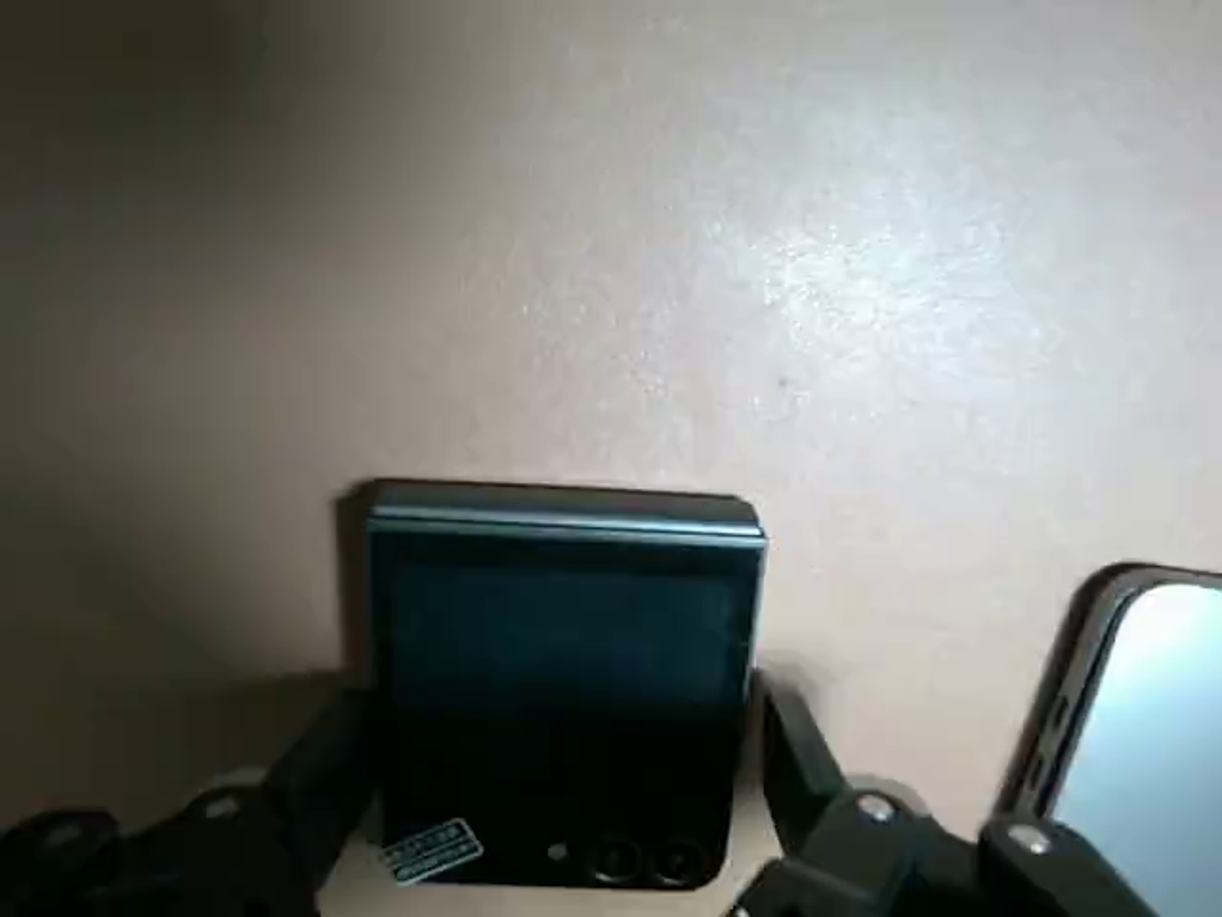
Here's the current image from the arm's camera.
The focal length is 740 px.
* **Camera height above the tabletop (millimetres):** 139
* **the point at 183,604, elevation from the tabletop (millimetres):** 0
